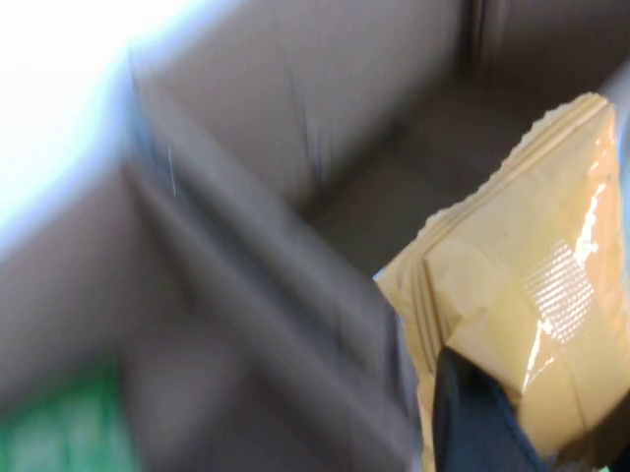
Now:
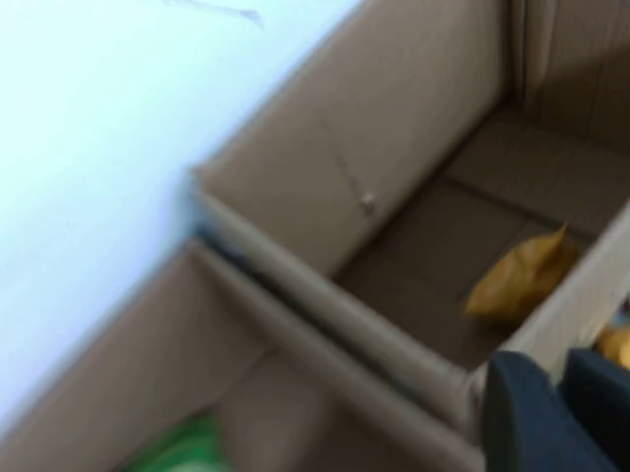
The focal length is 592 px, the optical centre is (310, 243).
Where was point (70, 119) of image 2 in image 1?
out of view
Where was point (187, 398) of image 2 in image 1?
[98, 335]
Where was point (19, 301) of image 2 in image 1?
out of view
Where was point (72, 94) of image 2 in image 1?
out of view
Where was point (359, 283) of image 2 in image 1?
hidden
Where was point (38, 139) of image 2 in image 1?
out of view
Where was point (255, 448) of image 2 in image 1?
[164, 395]
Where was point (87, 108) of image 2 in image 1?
out of view
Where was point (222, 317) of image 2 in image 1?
[147, 252]
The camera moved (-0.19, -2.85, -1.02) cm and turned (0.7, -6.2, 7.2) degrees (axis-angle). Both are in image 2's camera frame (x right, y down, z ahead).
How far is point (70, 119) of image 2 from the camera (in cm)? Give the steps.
In image 1: out of view, so can't triangulate
Estimated depth ≈ 26.1 cm
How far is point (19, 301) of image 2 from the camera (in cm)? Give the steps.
In image 1: out of view, so can't triangulate
Estimated depth ≈ 29.3 cm
